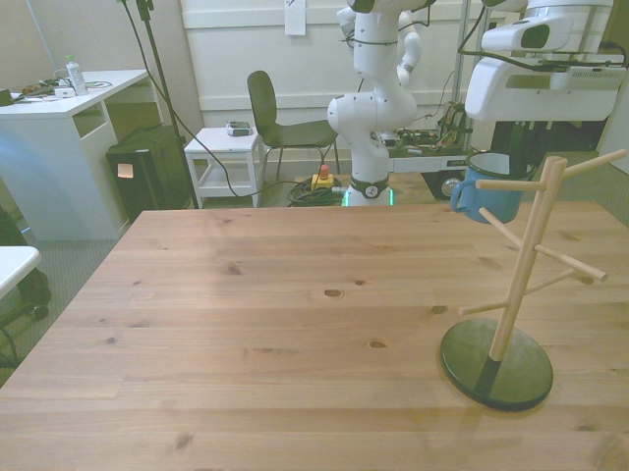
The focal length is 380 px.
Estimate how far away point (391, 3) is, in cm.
81.5
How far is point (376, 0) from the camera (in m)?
0.80
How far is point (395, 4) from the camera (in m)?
0.82
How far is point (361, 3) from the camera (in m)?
0.80
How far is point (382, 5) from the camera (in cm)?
81.7
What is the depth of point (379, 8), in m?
0.83
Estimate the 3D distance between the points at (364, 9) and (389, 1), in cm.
5.5
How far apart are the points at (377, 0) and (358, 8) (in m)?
0.04
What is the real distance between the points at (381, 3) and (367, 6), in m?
0.03
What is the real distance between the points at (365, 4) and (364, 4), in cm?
0.2
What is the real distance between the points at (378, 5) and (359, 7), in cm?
4.2
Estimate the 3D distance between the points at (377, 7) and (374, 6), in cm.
0.9
